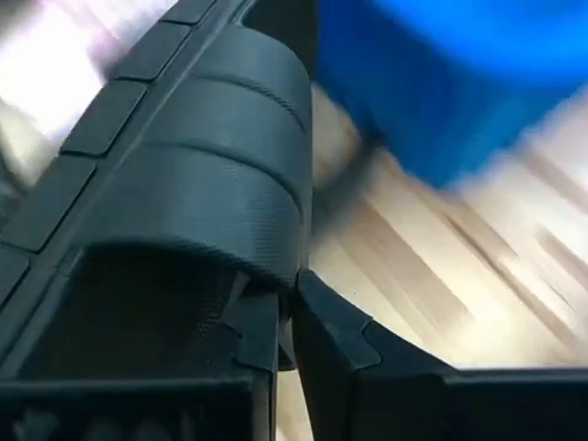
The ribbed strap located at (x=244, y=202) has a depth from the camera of 0.095 m.
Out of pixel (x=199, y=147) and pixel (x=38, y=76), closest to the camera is pixel (x=199, y=147).
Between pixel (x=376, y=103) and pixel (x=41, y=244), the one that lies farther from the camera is pixel (x=376, y=103).
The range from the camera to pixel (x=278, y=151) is 0.108 m.
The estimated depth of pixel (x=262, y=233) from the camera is 0.093 m.
